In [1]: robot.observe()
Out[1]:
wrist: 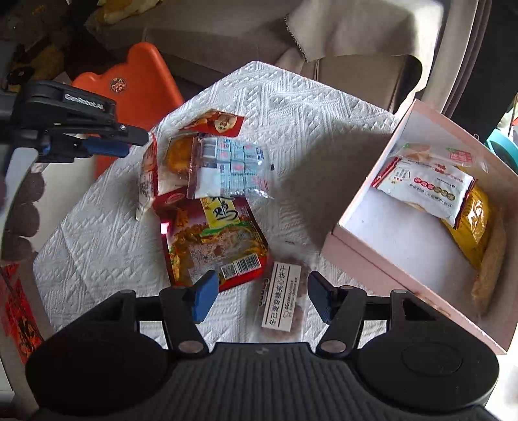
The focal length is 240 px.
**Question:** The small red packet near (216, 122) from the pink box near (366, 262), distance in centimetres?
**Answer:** 22.3 centimetres

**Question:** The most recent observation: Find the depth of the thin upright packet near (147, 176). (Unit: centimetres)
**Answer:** 21.7 centimetres

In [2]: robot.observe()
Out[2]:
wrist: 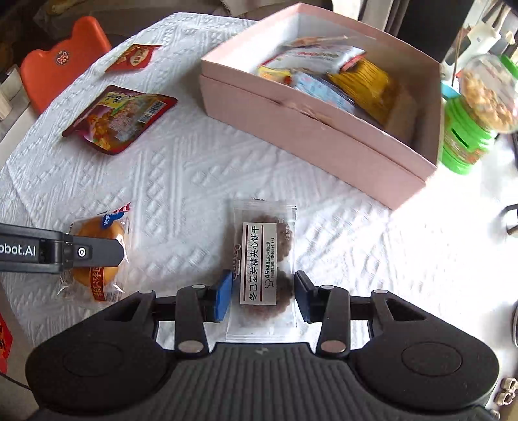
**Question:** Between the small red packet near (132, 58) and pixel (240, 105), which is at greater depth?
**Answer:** the small red packet near (132, 58)

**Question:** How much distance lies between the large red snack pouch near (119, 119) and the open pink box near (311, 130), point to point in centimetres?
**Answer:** 19.5 centimetres

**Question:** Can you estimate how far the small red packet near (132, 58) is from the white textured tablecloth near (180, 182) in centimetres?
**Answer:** 23.5 centimetres

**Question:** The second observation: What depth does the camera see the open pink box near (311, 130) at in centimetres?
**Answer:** 17.0 centimetres

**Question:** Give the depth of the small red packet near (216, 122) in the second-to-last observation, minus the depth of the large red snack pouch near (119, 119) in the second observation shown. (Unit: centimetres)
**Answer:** 6.3 centimetres

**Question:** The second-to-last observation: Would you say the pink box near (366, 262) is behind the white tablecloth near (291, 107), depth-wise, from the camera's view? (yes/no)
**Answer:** no

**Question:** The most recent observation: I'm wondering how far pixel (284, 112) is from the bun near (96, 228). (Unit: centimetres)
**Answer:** 16.0 centimetres

